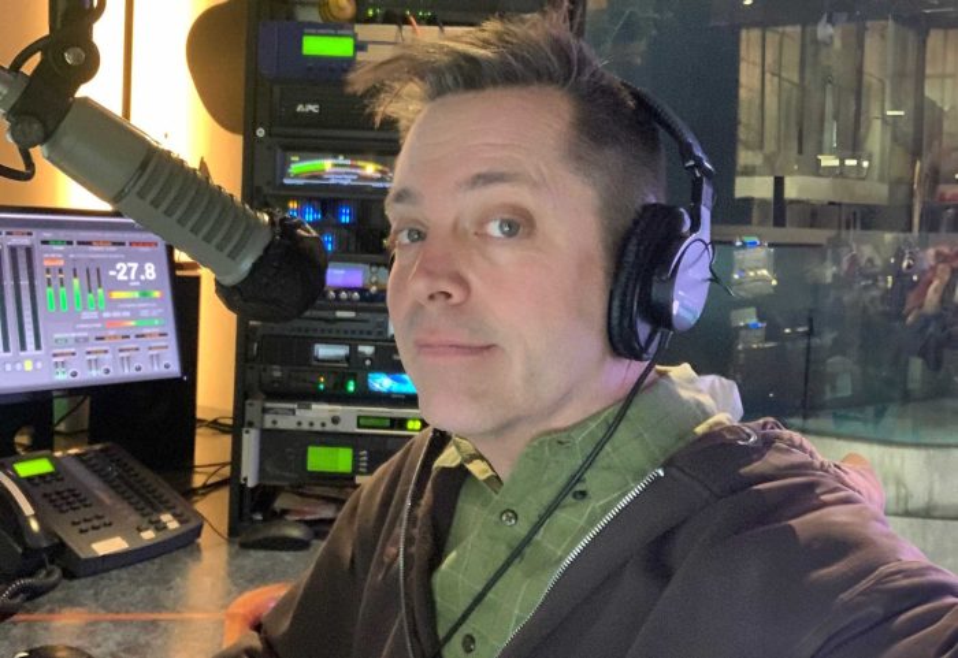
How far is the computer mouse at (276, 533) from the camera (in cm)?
143.0
